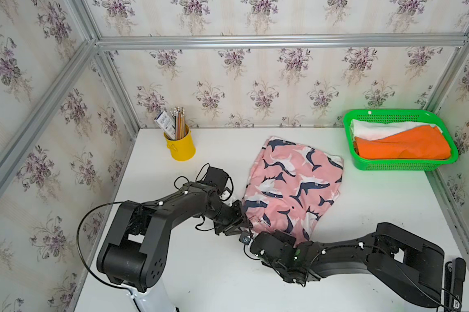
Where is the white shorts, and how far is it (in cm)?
(362, 131), 111.9 cm
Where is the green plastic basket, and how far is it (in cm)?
(363, 164), 102.8 cm
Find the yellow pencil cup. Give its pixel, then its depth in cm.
(183, 149), 106.2 cm
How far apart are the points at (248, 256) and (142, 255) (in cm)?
35.5
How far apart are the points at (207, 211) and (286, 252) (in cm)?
21.2
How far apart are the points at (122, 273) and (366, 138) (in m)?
0.924
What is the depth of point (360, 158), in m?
1.018
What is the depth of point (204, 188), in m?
0.705
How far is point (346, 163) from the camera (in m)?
1.119
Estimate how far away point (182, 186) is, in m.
0.703
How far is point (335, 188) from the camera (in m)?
1.005
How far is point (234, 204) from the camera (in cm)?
86.3
